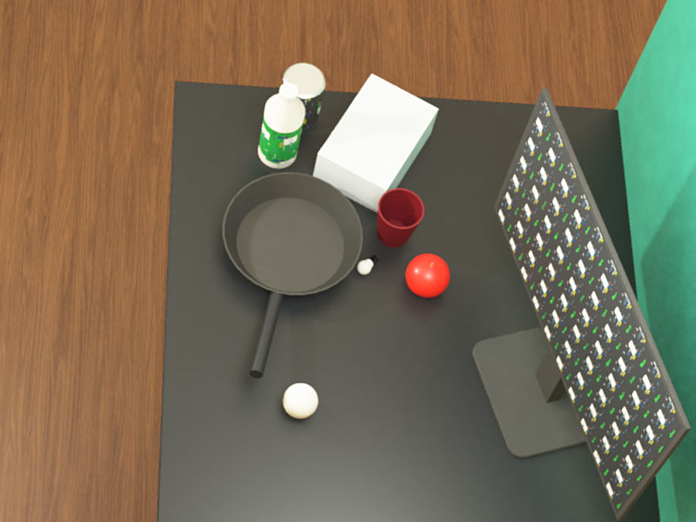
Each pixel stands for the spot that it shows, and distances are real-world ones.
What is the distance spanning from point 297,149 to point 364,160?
131 millimetres

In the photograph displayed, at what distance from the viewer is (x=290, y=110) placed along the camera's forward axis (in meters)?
3.002

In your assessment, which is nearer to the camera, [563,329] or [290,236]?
[563,329]

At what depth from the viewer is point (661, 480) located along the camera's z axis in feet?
9.554

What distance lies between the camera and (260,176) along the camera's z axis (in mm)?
3122

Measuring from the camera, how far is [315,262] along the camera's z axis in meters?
3.049

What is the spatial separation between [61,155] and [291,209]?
1004 millimetres

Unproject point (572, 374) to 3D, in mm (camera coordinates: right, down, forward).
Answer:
(353, 179, 2805)

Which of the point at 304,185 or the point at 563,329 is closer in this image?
the point at 563,329

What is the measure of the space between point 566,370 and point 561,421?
166 mm

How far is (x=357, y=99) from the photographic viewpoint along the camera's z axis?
3.126m

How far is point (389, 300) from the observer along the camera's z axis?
3037 millimetres

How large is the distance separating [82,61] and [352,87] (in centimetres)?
62.3

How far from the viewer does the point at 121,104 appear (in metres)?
4.014

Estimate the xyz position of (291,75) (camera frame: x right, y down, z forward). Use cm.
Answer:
(-9.8, -32.4, 310.0)

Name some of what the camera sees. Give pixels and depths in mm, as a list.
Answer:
- monitor (576, 329): 2748 mm
- ball (300, 400): 2865 mm

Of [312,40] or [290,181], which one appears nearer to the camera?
[290,181]

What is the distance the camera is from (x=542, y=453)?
2.931 m
